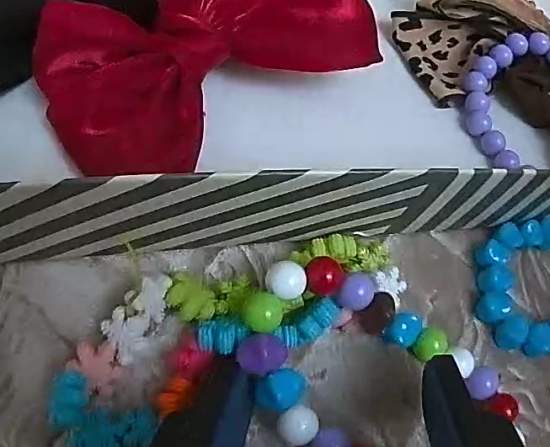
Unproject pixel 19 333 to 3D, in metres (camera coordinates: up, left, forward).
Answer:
(-0.026, 0.063, 0.114)

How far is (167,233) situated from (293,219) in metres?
0.03

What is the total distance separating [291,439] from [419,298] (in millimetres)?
58

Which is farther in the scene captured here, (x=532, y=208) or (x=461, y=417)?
(x=532, y=208)

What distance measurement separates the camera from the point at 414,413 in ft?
0.40

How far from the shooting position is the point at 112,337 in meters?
0.11

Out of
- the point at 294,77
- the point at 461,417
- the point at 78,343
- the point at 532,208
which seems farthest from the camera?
the point at 294,77

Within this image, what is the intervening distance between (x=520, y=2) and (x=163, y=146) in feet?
0.53

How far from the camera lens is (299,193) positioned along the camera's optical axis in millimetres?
116

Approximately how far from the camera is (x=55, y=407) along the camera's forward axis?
3.97 inches

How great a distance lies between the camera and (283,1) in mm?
152

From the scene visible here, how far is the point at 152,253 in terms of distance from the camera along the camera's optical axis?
0.429ft

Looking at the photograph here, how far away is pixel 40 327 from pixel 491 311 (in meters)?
0.12

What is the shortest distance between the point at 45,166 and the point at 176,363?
0.07 meters

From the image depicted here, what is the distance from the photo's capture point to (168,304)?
0.12 m

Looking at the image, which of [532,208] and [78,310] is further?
[532,208]

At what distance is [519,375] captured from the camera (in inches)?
5.28

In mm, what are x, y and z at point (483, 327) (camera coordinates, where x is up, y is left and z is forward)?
(-31, -61, 141)

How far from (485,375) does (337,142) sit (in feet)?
0.28

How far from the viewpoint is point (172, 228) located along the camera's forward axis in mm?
121

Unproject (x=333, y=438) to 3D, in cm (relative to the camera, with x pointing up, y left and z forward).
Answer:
(-4.7, -1.2, 10.7)

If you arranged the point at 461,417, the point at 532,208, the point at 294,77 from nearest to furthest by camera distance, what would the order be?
the point at 461,417 < the point at 532,208 < the point at 294,77

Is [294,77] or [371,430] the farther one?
[294,77]
